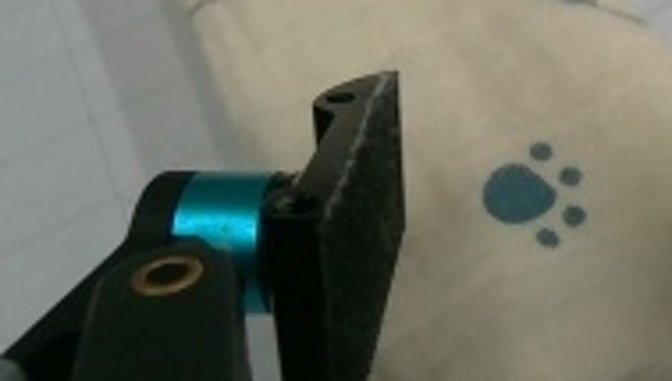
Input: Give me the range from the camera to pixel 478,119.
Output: 101 millimeters
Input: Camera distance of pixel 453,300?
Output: 94 millimeters
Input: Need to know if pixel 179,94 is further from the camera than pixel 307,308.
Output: Yes
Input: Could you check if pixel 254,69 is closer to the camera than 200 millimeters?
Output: Yes
